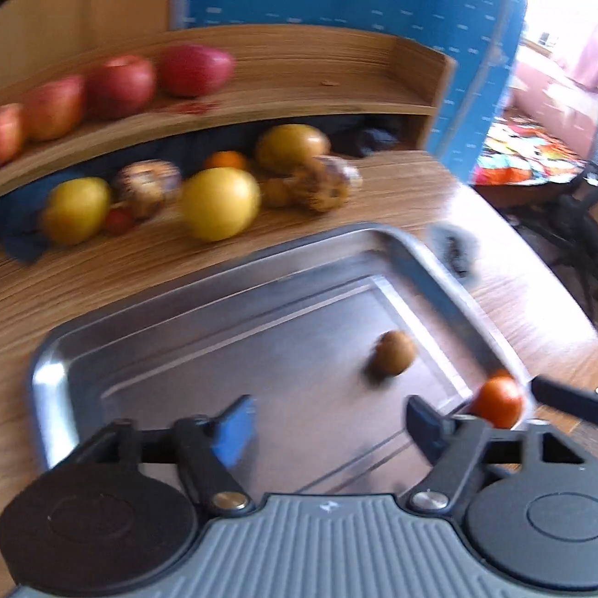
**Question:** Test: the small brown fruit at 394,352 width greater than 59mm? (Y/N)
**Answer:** N

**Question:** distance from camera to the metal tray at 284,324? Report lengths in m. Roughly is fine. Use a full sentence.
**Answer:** Relative to the camera, the metal tray at 284,324 sits at a depth of 0.22m.

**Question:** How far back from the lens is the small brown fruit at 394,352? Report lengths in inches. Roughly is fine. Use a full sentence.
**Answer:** From the lens, the small brown fruit at 394,352 is about 8in away.

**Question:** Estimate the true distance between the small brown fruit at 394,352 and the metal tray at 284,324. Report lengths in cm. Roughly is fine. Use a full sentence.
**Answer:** The estimated distance from the metal tray at 284,324 to the small brown fruit at 394,352 is 7cm.

